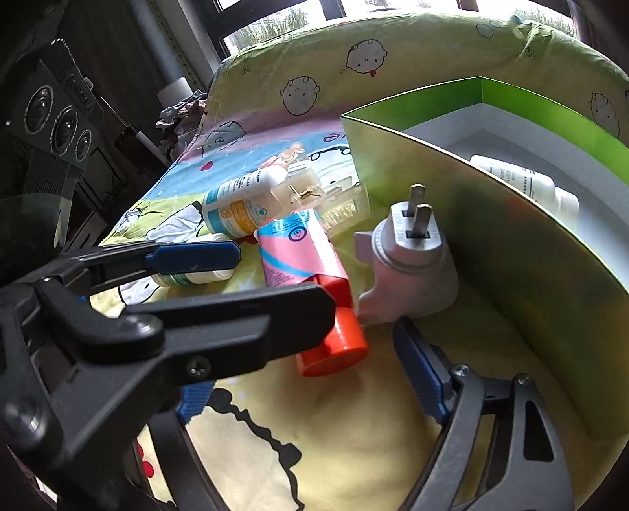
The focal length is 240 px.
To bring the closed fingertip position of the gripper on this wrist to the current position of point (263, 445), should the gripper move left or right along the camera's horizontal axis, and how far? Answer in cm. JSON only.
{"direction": "left", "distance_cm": 2.9}

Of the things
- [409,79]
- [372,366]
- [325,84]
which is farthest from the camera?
[325,84]

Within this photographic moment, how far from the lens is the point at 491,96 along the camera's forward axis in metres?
0.172

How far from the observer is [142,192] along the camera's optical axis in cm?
175.5

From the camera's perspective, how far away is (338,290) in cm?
10.0

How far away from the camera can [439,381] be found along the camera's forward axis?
0.068 m

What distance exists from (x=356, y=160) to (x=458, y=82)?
15.3 cm

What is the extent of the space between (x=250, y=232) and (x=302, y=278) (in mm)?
112

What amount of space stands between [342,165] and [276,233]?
0.147m

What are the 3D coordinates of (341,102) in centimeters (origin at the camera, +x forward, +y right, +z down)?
(35.5, 4.4, -26.9)

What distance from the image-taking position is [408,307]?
0.106 m

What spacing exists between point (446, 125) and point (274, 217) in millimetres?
197

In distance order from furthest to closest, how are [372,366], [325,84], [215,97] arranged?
[215,97], [325,84], [372,366]

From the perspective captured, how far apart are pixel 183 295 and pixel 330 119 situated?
0.331 metres

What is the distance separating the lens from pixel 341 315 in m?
0.096

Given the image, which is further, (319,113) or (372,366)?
(319,113)

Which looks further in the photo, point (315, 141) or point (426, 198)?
point (315, 141)

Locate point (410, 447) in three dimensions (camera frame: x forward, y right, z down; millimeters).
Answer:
(80, 44, 88)

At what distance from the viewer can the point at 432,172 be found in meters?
0.104

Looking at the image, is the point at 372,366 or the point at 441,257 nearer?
the point at 441,257

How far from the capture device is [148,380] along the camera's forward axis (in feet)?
0.093

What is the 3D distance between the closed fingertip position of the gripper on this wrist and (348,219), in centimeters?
8.4

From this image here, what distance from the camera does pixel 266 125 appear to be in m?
0.412

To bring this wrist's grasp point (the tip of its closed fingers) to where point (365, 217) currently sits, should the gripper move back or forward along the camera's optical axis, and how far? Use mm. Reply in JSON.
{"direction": "forward", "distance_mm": 52}

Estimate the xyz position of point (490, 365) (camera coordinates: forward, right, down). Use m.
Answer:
(0.090, 0.089, 0.055)

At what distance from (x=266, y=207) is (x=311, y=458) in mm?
165

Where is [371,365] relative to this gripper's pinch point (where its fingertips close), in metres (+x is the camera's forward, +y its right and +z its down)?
(-0.015, 0.028, 0.020)
